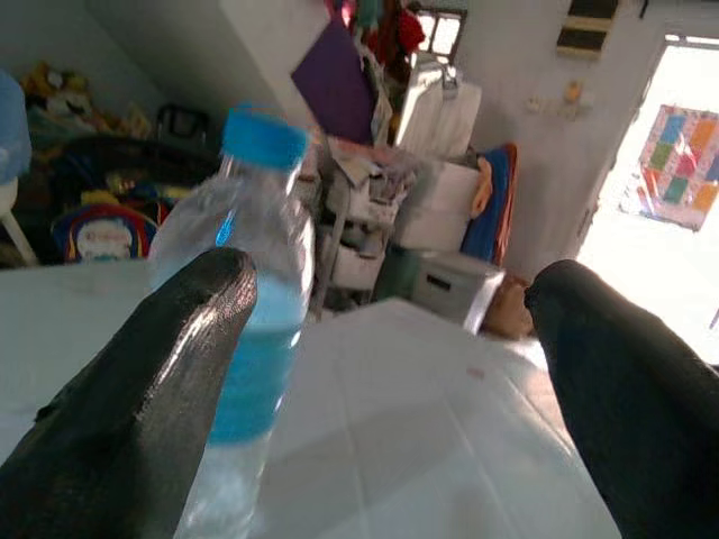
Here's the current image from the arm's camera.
Report the depth difference of the spot at (353, 357) with respect to the spot at (149, 350).
a. 80.6 cm
b. 147.3 cm
c. 44.1 cm
d. 269.3 cm
-> c
Which of the spot at (345, 432) or the spot at (200, 515) is the shorter distance from the camera?
a. the spot at (200, 515)
b. the spot at (345, 432)
-> a
Say the depth of the spot at (193, 375).
a. 13.0 cm
b. 7.0 cm
c. 2.0 cm
d. 3.8 cm
-> b
Guess how far the spot at (1, 282) is from the lens.
a. 48.7 cm
b. 96.6 cm
c. 191.7 cm
d. 24.5 cm
-> b
I'm checking: the spot at (575, 358) further than 4 cm from the camera?
a. No
b. Yes
-> b
